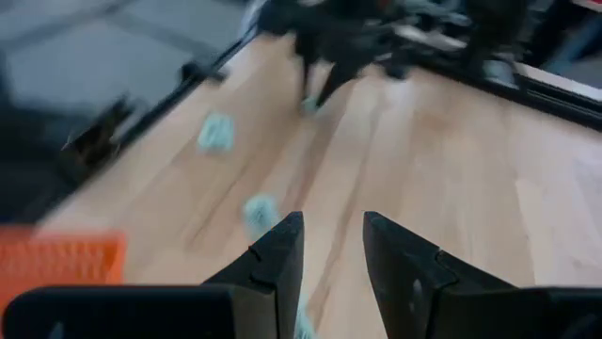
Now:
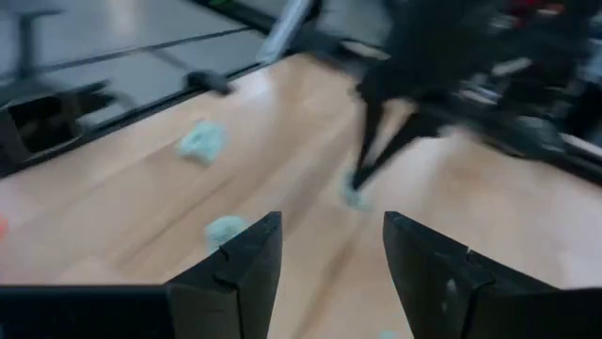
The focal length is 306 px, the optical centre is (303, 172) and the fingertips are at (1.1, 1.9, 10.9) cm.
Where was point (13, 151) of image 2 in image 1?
[75, 175]
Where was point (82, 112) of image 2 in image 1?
[112, 131]
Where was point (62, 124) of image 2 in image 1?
[103, 145]
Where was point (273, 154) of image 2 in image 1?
[277, 134]
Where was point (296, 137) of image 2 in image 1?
[292, 113]
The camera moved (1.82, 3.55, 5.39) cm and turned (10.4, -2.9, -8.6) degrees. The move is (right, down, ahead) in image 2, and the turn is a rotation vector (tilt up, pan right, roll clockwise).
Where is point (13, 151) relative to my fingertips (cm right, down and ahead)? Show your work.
Match in image 1: (75, 175)
Lens distortion: small
Without the rotation = (75, 175) rotated by (-10.4, 2.9, 8.6) degrees = (94, 198)
Parallax in x = 94 - 13 = 81 px
Pixels from centre = 94 - 303 = -209 px
Depth = (focal length × move right - pixels from centre × move ahead) / parallax = (306 × 1.82 - (-209) × 5.39) / 81 = (556.92 - (-1126.51)) / 81 = 1683.43 / 81 = 20.8 cm
Right of the camera ≈ -19.9 cm
Down from the camera ≈ -1.5 cm
From the fingertips = (right, down, depth) - fingertips = (-19.9, -1.5, 20.8) - (1.1, 1.9, 10.9) = (-21.0, -3.4, 9.9) cm
Is that point where the fingertips would close? no
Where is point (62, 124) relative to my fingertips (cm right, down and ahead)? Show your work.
Match in image 1: (103, 145)
Lens distortion: small
Without the rotation = (103, 145) rotated by (-10.4, 2.9, 8.6) degrees = (128, 173)
Parallax in x = 128 - 62 = 66 px
Pixels from centre = 128 - 303 = -175 px
Depth = (focal length × move right - pixels from centre × move ahead) / parallax = (306 × 1.82 - (-175) × 5.39) / 66 = (556.92 - (-943.25)) / 66 = 1500.17 / 66 = 22.7 cm
Right of the camera ≈ -18.1 cm
Down from the camera ≈ -3.6 cm
From the fingertips = (right, down, depth) - fingertips = (-18.1, -3.6, 22.7) - (1.1, 1.9, 10.9) = (-19.2, -5.5, 11.8) cm
Is that point where the fingertips would close? no
